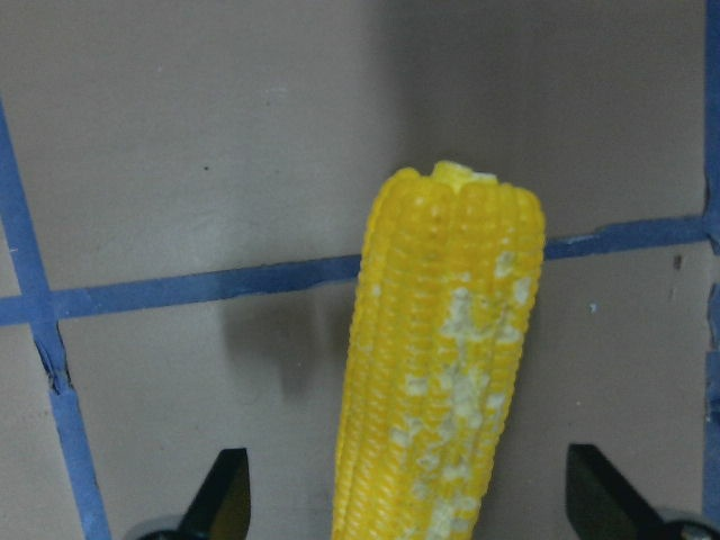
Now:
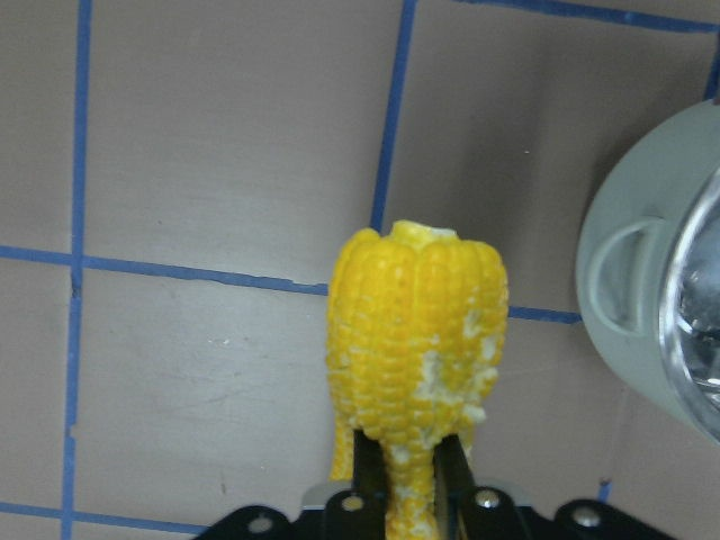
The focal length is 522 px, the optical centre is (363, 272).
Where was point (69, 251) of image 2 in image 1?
[16, 290]
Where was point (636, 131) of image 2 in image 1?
out of view
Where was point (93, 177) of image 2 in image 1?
[24, 94]
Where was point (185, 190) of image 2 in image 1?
[250, 72]
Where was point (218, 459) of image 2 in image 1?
out of view
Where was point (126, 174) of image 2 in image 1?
[100, 68]
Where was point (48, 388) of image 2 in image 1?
out of view
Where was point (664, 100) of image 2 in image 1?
out of view
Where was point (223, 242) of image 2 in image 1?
[368, 179]
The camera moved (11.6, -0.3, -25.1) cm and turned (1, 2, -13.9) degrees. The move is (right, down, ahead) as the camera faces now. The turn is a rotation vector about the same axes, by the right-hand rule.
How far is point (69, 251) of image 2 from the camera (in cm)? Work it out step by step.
In image 1: (16, 290)
Lens distortion: small
Corrected for the turn = (16, 290) rotated by (-1, -2, 13.9) degrees = (-6, 211)
Disparity in x = -6 − 69 = -75 px
Pixels from centre = -6 − 363 = -369 px
Depth = (focal length × move right − pixels from centre × move ahead) / disparity = (522 × 11.6 − (-369) × (-25.1)) / (-75) = (6055.2 − 9261.9) / (-75) = -3206.7 / (-75) = 42.8 cm
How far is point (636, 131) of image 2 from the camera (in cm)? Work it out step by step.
In image 1: out of view, so can't triangulate
Depth ≈ 41.1 cm
